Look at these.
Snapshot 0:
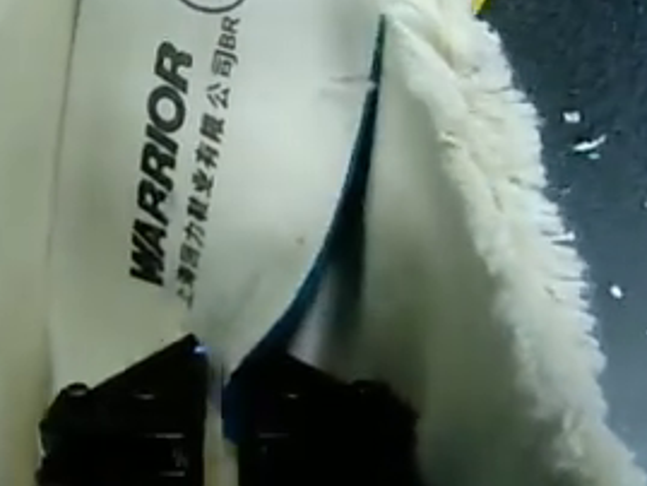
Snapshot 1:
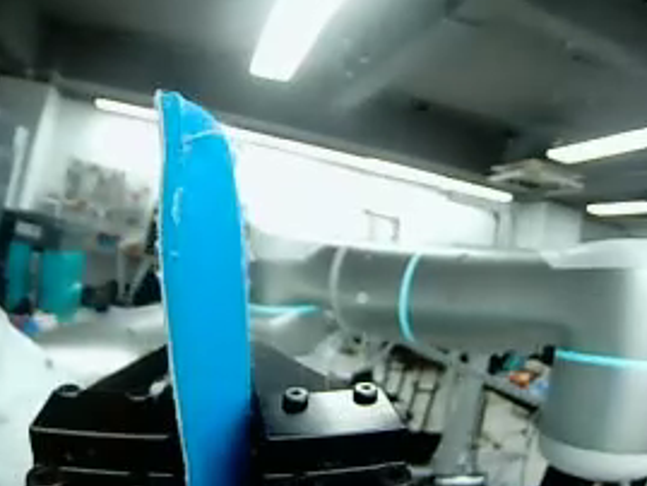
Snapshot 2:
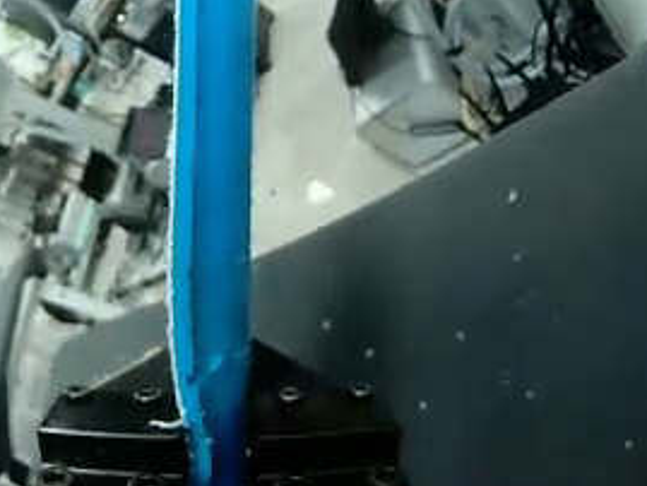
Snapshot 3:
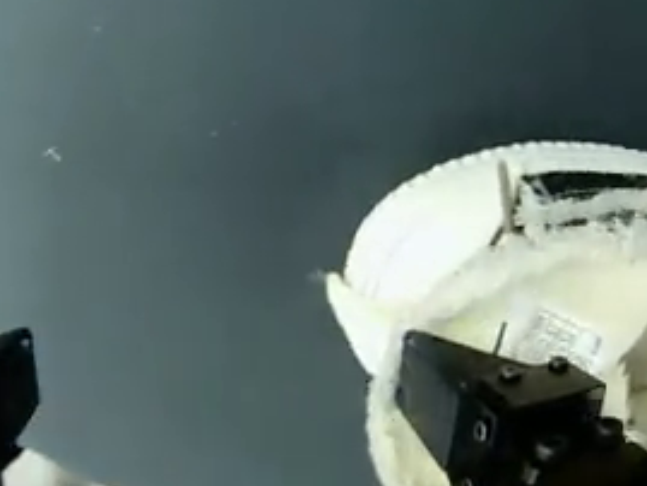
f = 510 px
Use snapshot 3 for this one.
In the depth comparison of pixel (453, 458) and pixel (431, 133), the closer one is pixel (453, 458).
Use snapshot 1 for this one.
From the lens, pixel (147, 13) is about 327.0 cm away.
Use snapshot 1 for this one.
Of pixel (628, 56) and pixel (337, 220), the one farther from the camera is pixel (337, 220).
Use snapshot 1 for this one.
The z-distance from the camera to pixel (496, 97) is 370.4 cm.
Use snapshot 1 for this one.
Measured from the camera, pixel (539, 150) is 424.2 cm away.
